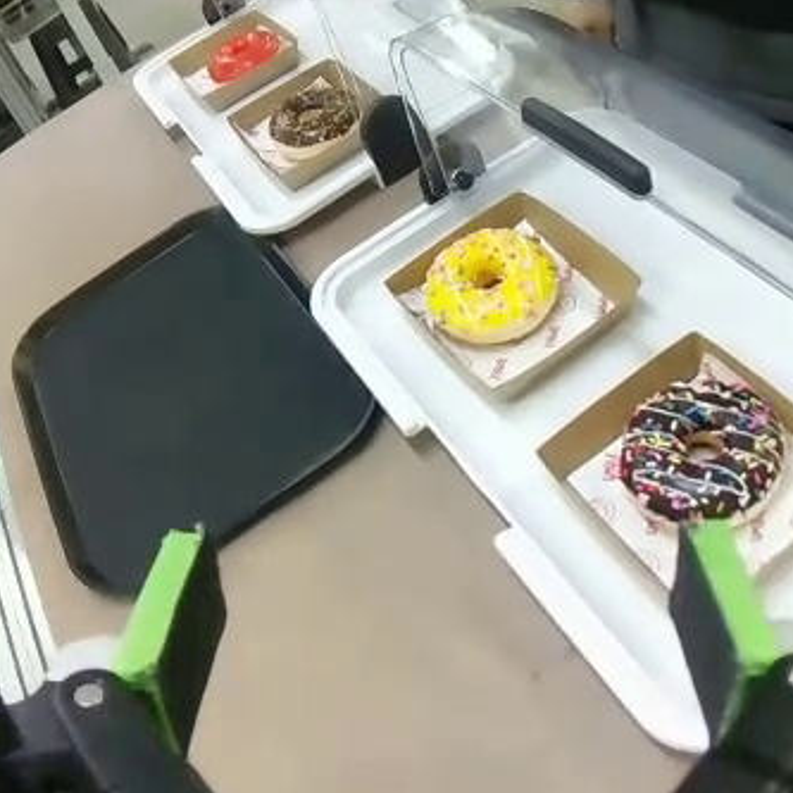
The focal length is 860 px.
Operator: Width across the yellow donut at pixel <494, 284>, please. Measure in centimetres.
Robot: Approx. 9 centimetres.
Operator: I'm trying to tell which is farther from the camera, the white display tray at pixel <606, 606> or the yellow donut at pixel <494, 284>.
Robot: The yellow donut.
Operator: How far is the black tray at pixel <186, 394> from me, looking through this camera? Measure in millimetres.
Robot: Approx. 655 millimetres.
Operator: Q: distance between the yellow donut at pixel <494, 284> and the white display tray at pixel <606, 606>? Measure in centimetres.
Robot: Approx. 25 centimetres.
